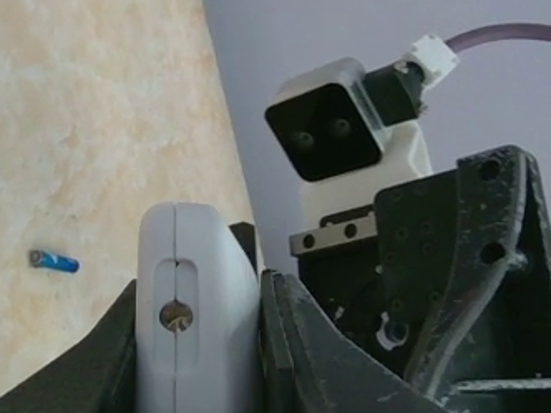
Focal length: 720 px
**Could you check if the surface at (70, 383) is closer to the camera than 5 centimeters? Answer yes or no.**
No.

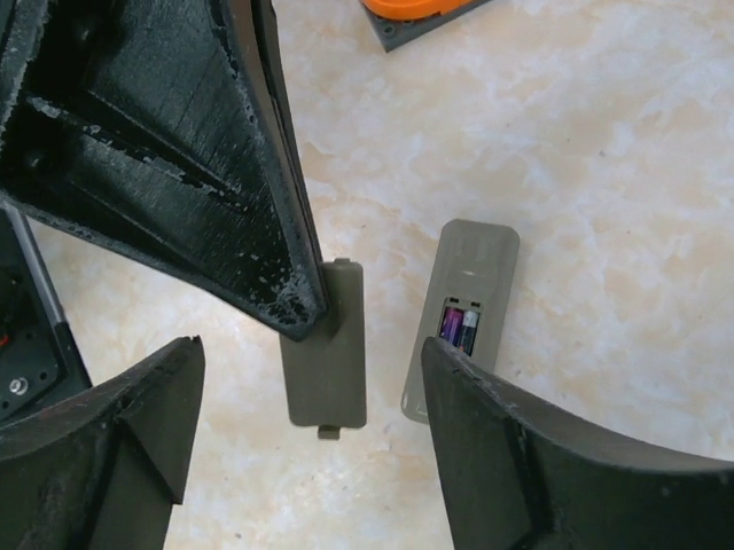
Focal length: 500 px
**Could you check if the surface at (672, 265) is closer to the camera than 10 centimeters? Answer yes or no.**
No.

